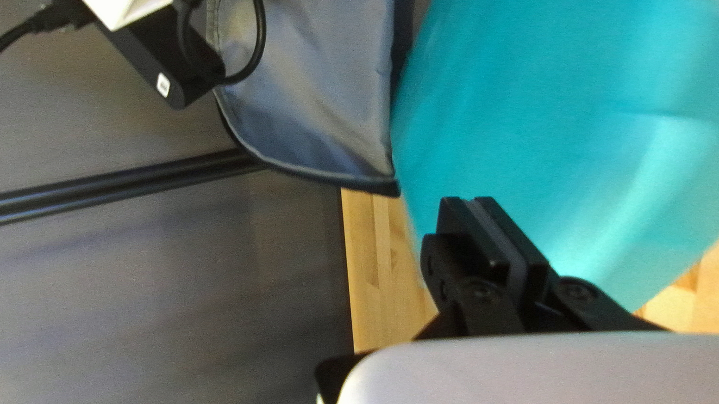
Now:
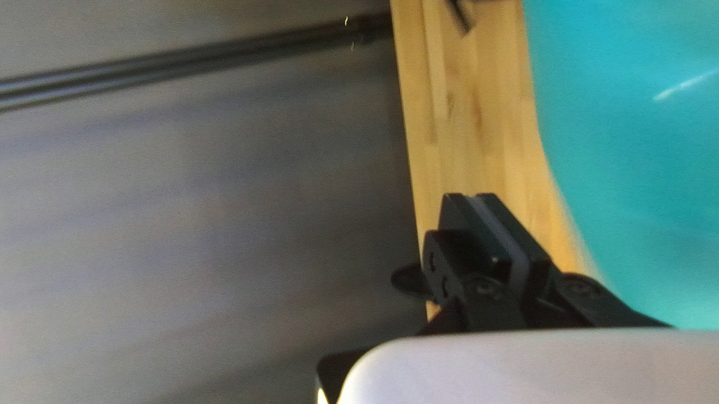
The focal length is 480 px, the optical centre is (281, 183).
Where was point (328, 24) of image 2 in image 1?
hidden
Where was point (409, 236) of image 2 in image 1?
[341, 340]
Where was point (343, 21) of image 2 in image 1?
hidden
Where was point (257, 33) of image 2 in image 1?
[204, 153]
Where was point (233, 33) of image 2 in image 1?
[180, 154]
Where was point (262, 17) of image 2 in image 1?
[210, 138]
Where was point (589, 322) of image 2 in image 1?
on the gripper
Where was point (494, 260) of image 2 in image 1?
on the gripper
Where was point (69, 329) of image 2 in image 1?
out of view
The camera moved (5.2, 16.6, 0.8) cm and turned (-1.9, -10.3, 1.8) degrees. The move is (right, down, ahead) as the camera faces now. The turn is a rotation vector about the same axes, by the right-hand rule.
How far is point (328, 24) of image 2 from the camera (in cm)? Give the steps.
Same point in image 1: hidden, so can't triangulate
Estimated depth ≈ 78.2 cm
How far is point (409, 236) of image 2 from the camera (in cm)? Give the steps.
Same point in image 1: (341, 340)
Lens distortion: small
Corrected for the turn = (341, 340) rotated by (1.9, 10.3, -1.8) degrees = (435, 325)
Shift in y = 325 - 236 = 89 px
Pixels from centre = 325 - 183 = 142 px
Depth = (focal length × move down - pixels from centre × move ahead) / shift = (480 × 16.6 - 142 × 0.8) / 89 = (7968 - 113.6) / 89 = 7854.4 / 89 = 88.3 cm
